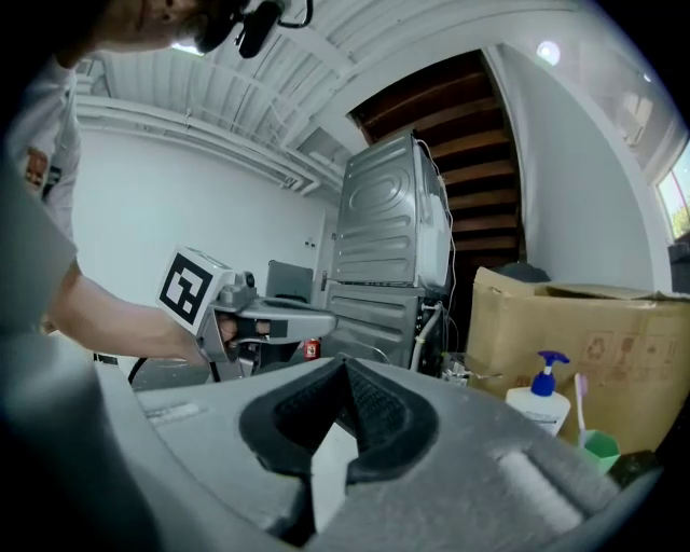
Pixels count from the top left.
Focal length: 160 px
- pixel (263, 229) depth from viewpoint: 1.99 metres
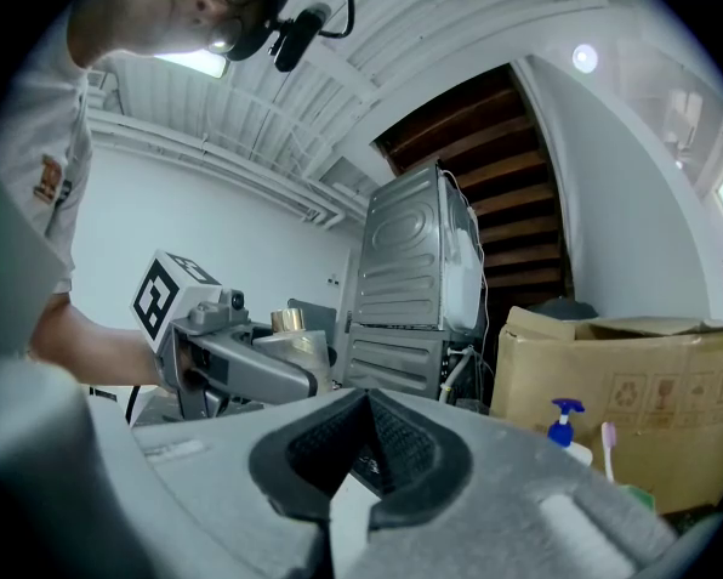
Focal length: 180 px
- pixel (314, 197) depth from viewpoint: 2.11 metres
